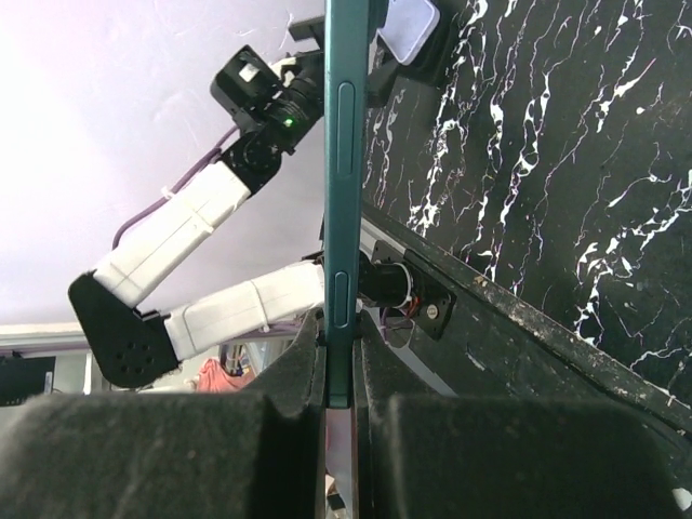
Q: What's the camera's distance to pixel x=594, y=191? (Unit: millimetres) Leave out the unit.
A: 374
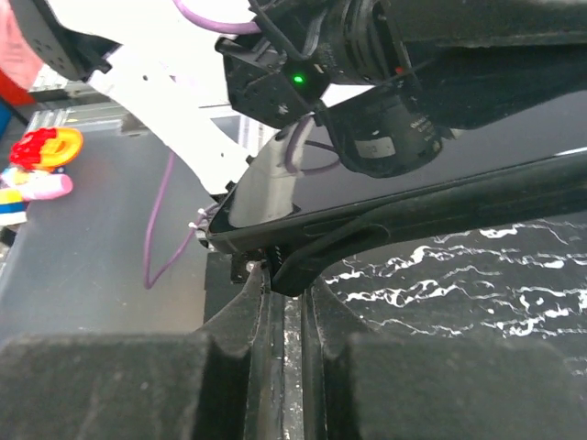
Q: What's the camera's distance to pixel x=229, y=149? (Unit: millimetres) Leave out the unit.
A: 454
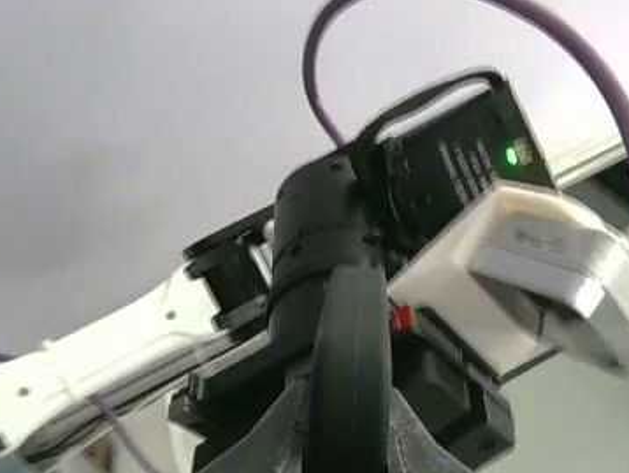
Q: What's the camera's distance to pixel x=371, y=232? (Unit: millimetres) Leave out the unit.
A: 272
